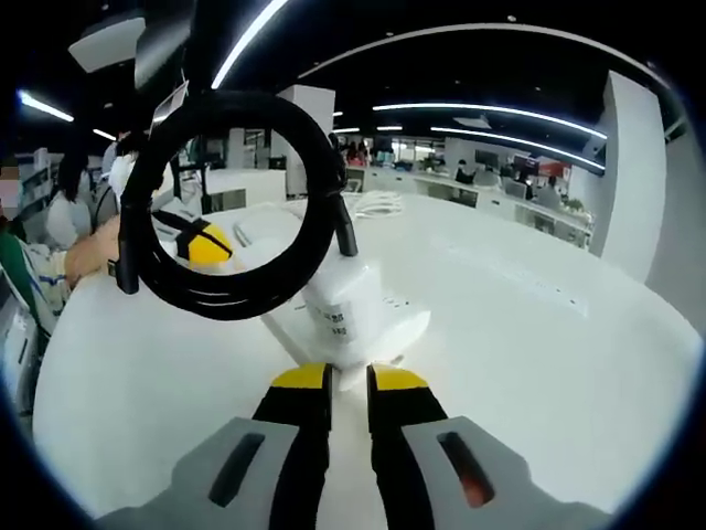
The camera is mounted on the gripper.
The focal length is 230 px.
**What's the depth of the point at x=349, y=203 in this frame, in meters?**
0.451 meters

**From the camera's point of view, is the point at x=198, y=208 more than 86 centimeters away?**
Yes

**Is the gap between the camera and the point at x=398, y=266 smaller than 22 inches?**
Yes

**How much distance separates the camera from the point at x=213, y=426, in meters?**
0.095 meters

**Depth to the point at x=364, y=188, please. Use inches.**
116.4 inches

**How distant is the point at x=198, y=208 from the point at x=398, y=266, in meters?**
1.858 meters

